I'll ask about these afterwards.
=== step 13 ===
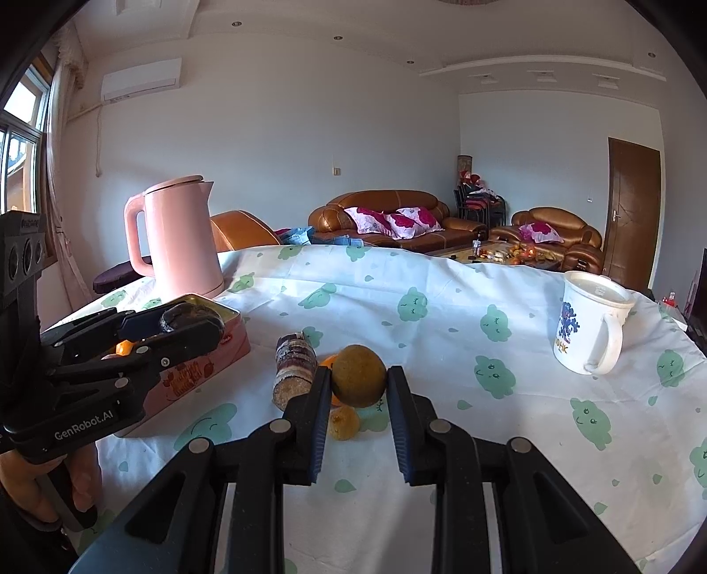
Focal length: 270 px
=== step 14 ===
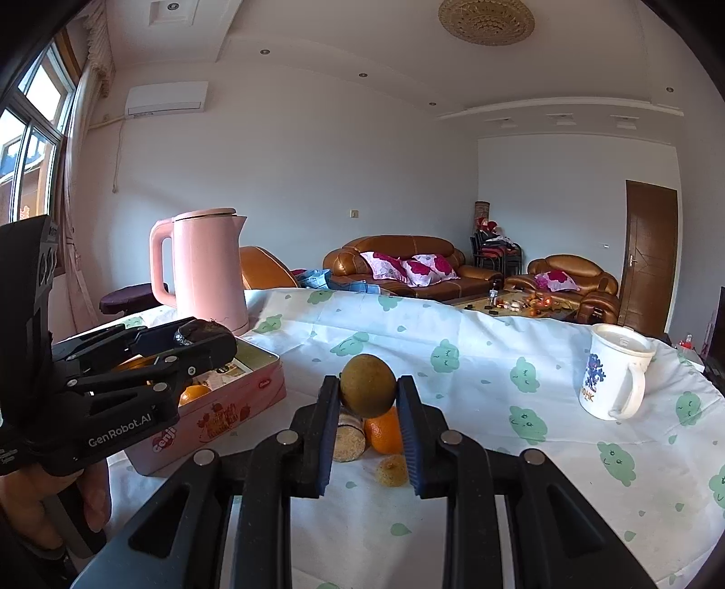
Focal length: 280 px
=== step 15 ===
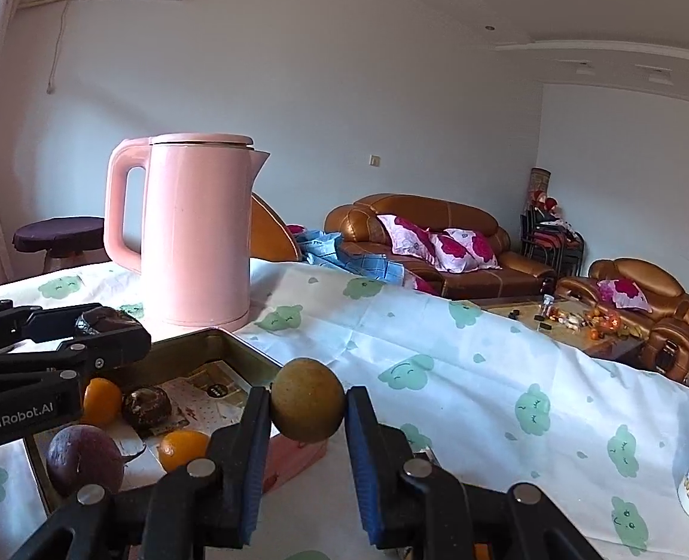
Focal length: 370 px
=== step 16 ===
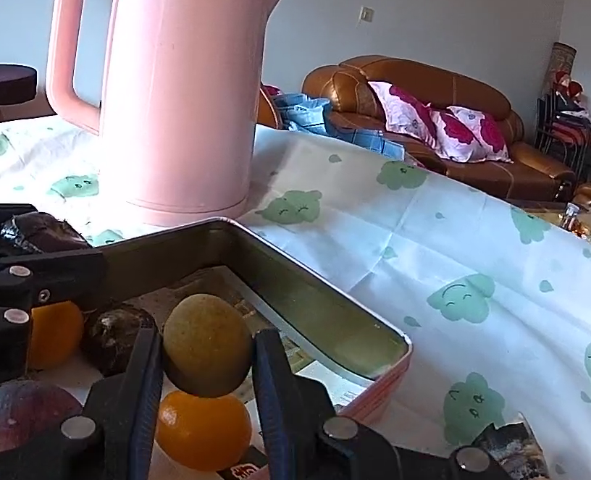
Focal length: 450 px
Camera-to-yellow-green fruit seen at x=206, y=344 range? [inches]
About 4.3 inches

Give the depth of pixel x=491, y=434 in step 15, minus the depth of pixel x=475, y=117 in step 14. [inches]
-112.0 inches

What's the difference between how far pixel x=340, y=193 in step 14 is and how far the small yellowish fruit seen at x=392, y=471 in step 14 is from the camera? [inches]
About 104.0 inches

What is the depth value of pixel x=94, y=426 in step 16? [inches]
About 2.9 inches

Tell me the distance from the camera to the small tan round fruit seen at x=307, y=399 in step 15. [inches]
About 4.2 inches

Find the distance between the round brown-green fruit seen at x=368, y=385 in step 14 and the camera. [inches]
About 4.3 inches

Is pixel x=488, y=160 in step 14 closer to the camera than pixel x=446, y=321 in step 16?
No

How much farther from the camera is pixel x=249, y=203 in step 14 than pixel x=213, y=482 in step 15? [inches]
87.6 inches

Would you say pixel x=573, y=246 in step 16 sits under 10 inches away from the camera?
No

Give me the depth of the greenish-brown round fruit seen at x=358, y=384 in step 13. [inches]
About 4.3 inches

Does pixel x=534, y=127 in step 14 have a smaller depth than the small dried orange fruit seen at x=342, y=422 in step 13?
No

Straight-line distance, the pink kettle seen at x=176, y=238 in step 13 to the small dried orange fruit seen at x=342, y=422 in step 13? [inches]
About 16.0 inches

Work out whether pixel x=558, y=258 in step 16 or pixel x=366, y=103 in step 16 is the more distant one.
Pixel x=366, y=103 in step 16

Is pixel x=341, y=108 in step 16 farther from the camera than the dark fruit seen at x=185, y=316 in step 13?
Yes

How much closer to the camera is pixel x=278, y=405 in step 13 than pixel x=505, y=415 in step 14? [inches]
2.0 inches

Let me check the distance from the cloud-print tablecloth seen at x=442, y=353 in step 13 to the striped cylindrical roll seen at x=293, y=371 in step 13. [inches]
About 6.3 inches

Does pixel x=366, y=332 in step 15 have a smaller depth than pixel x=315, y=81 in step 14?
Yes

